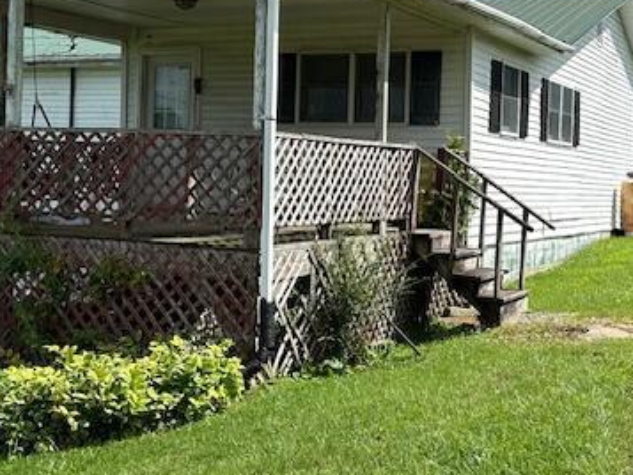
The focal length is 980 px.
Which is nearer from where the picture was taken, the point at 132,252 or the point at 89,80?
the point at 132,252

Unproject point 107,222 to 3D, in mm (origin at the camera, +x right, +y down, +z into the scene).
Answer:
(-1741, -130, 8247)

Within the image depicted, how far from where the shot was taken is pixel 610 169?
18838 millimetres

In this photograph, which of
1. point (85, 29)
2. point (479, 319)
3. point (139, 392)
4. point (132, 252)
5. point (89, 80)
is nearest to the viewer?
point (139, 392)

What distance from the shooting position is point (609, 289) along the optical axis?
11.6 meters

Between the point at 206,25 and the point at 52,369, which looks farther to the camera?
the point at 206,25

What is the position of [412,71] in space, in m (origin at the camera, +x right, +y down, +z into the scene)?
(1.19, -2.06, 12.02)

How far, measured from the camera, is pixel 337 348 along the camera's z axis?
844 cm

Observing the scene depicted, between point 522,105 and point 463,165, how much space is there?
118 inches

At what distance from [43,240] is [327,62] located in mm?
5395

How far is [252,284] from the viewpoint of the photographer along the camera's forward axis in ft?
25.2

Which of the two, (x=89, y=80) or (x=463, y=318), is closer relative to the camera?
(x=463, y=318)

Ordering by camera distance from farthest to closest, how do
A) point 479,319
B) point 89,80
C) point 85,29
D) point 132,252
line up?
point 89,80, point 85,29, point 479,319, point 132,252

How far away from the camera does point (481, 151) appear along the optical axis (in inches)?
476

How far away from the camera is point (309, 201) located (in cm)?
819

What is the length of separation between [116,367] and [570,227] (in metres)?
11.0

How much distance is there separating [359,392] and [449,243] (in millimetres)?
3584

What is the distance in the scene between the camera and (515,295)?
979cm

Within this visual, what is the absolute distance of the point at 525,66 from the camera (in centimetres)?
1361

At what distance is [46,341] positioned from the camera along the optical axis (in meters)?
8.21

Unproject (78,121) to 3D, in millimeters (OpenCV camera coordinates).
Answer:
(-4677, -2295, 19388)

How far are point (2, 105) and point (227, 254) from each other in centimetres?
323

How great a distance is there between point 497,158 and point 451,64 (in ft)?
5.18
